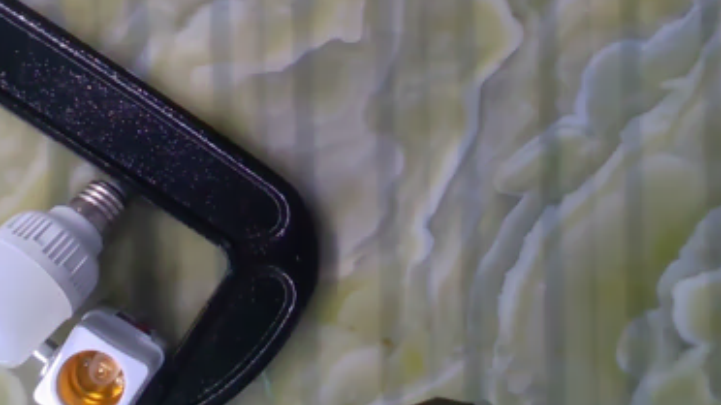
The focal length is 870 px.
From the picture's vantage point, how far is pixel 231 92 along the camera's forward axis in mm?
423

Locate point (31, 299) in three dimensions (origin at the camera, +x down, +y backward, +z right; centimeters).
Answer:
(4.0, -36.2, -13.7)

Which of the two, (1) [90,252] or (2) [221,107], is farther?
(2) [221,107]

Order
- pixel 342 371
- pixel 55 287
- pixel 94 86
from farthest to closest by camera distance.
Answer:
pixel 342 371, pixel 94 86, pixel 55 287

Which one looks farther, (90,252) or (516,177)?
(516,177)

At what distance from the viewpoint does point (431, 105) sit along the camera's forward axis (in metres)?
0.430

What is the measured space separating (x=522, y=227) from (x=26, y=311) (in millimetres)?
234

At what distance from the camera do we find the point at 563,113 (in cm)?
43.6

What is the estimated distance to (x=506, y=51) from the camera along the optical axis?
1.419 ft

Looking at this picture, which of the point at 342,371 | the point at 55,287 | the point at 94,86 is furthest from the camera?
the point at 342,371

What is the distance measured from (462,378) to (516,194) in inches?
3.71

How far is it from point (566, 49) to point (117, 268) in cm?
24.5

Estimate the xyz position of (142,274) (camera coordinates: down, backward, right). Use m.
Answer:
(0.035, -0.423, -0.106)

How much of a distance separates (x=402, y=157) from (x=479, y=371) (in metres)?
0.111

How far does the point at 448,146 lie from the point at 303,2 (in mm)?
100

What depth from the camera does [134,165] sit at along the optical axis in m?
0.408

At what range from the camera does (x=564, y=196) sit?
43.8 centimetres

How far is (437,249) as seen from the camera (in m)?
0.434

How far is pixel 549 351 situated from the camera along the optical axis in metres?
0.440

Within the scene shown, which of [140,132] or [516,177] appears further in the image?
[516,177]

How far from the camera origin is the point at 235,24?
42.2 cm

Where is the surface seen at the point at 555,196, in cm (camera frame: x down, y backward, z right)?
(-0.3, -43.7, 9.6)

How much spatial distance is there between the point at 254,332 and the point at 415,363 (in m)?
0.082
